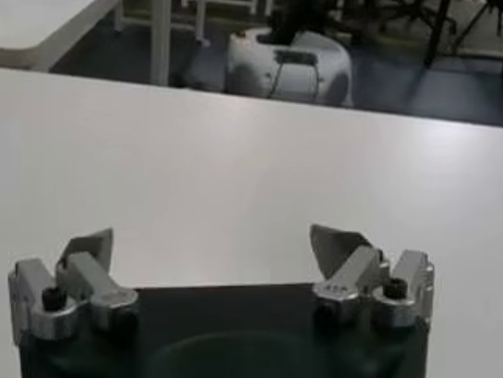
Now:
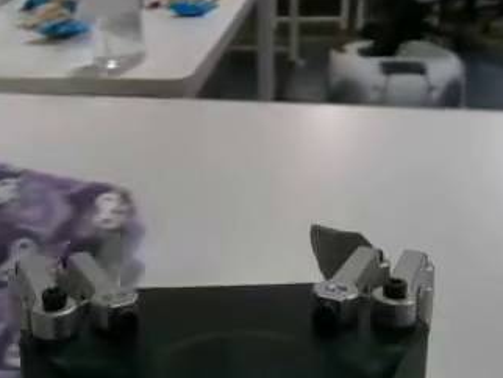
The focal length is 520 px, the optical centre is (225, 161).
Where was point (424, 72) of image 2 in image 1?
[314, 64]
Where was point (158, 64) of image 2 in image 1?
[4, 33]
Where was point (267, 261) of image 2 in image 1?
[36, 225]
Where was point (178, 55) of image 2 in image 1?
[32, 26]
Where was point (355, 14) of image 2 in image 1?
[264, 1]
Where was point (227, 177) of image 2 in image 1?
[29, 147]
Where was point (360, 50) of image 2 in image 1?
[258, 37]
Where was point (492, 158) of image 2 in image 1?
[277, 145]
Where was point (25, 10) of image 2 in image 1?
out of view
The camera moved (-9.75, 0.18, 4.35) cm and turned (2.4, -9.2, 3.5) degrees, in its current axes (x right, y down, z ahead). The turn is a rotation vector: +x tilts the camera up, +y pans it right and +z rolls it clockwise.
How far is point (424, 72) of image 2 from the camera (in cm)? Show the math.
Match in image 1: (314, 64)
Lens distortion: small
Without the rotation = (314, 64) rotated by (-2.4, 9.2, -3.5) degrees = (396, 75)
Disparity in x = 396 - 424 = -28 px
Pixels from centre = 396 - 225 = 171 px
Depth = (focal length * move right - pixels from centre * move ahead) / disparity = (520 * (-9.75) - 171 * 4.35) / (-28) = (-5070 - 743.85) / (-28) = -5813.85 / (-28) = 207.6 cm
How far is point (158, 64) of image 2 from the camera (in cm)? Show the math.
Match in image 1: (4, 33)
Lens distortion: small
Without the rotation = (4, 33) rotated by (-2.4, 9.2, -3.5) degrees = (92, 72)
Disparity in x = 92 - 158 = -66 px
Pixels from centre = 92 - 225 = -133 px
Depth = (focal length * move right - pixels from centre * move ahead) / disparity = (520 * (-9.75) - (-133) * 4.35) / (-66) = (-5070 - (-578.55)) / (-66) = -4491.45 / (-66) = 68.1 cm
